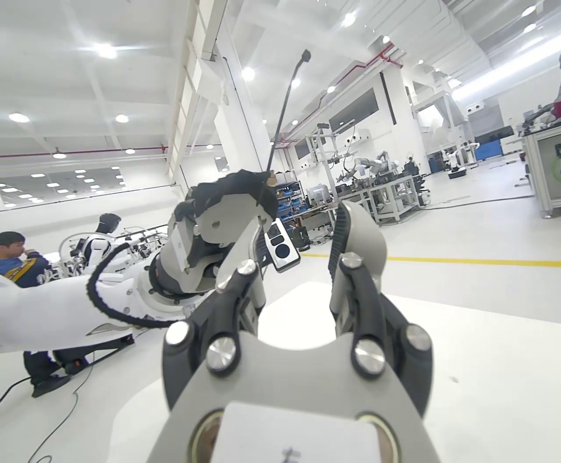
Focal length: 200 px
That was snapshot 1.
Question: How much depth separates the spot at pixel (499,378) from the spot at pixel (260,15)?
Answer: 8.3ft

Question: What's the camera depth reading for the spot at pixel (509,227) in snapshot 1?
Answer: 7.0ft

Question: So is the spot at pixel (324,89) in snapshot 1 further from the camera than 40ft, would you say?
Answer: no

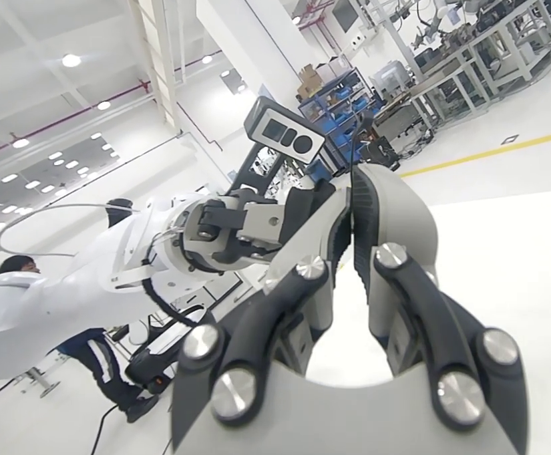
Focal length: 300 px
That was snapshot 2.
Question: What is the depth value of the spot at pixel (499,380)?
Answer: 0.2ft

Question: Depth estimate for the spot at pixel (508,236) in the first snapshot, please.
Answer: 6.4ft

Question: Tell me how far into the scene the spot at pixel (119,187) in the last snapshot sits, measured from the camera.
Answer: 23.1ft

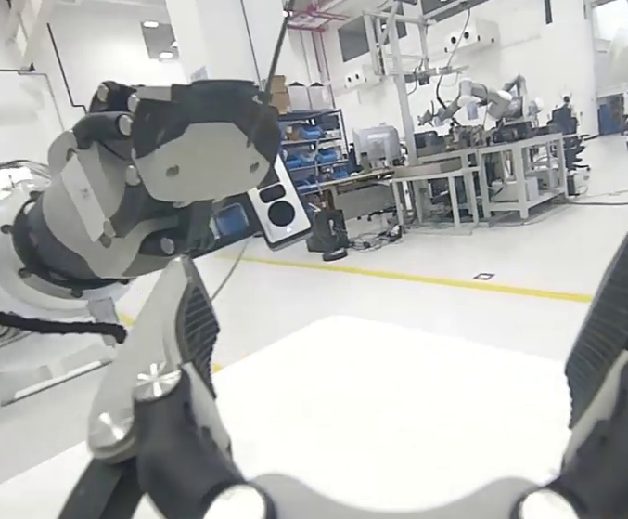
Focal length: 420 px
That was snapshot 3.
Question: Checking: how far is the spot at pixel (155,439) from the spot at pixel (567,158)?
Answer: 16.4ft

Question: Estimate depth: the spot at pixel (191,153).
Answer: 0.6ft

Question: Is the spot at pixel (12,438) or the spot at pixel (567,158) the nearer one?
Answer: the spot at pixel (12,438)

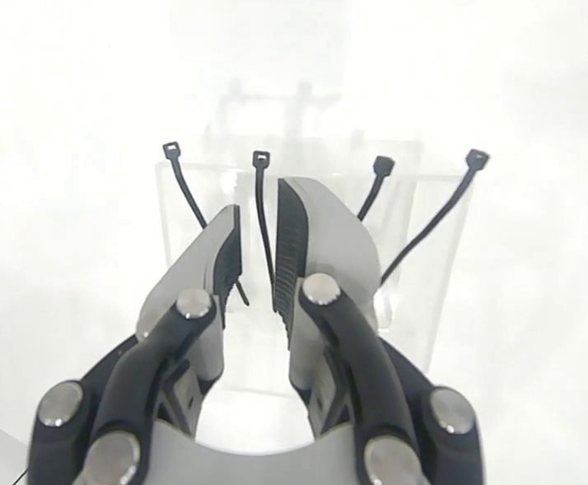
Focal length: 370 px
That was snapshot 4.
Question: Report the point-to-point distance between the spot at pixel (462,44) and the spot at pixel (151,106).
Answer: 0.4ft

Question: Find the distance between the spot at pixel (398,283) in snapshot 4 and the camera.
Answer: 0.6ft

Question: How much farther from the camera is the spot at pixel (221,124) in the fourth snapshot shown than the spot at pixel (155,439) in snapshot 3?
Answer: 0.2ft

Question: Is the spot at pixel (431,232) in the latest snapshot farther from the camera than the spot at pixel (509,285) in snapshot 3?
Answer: no

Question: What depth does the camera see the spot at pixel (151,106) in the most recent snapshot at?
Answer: 0.5ft

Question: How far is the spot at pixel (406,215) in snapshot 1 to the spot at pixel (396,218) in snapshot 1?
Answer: 1.7ft

